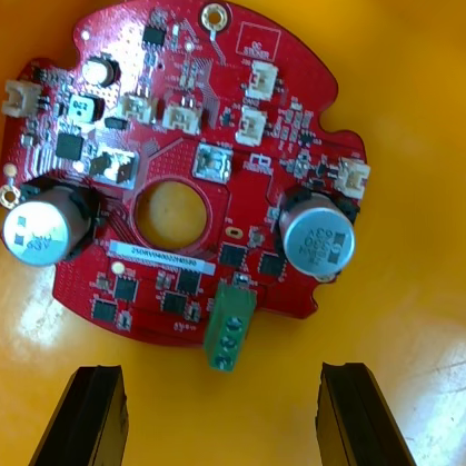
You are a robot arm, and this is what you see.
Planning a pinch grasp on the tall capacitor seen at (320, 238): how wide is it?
1.8cm.
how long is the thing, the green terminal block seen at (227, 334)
2.0cm.
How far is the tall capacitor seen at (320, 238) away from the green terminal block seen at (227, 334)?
3.2cm.
